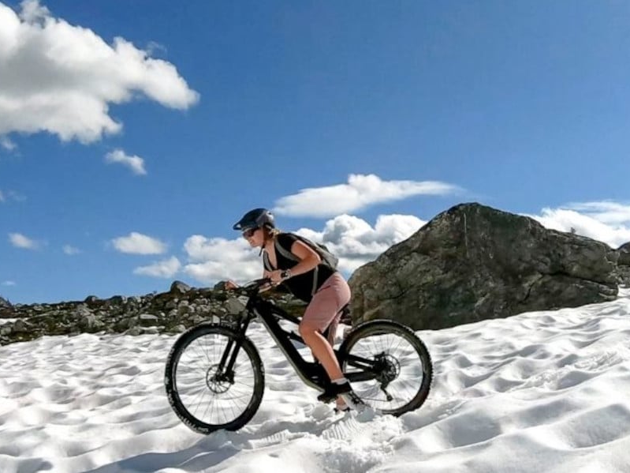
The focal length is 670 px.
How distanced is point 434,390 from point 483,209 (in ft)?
27.2

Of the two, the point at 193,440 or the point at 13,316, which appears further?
the point at 13,316

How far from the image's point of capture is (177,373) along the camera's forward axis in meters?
6.76

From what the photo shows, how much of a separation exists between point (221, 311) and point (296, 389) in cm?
1761

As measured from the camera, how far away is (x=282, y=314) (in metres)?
6.98

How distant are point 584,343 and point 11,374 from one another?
9993 millimetres

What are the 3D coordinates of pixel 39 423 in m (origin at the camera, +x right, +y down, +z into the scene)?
(-3.46, 2.34, 8.36)

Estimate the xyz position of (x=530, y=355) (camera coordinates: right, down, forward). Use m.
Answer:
(2.88, 1.59, 9.06)

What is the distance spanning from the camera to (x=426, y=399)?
7364mm

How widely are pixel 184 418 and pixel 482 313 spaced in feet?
29.8

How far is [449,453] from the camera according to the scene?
16.9 feet

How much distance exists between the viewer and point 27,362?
14.5 m

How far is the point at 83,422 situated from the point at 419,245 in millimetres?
9442

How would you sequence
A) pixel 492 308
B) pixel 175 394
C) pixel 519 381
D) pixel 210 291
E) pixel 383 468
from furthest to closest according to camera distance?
pixel 210 291 → pixel 492 308 → pixel 519 381 → pixel 175 394 → pixel 383 468

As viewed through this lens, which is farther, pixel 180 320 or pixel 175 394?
pixel 180 320

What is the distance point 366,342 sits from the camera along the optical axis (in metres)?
7.17

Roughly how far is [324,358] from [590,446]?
2.67 meters

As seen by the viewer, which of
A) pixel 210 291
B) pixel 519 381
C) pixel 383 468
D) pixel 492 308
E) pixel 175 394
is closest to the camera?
pixel 383 468

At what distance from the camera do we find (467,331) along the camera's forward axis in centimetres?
1207

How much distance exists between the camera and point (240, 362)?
22.7 feet

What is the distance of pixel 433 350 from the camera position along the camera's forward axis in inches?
408

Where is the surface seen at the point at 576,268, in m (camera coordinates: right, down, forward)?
(6.05, 0.73, 15.71)

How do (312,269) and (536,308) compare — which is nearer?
(312,269)
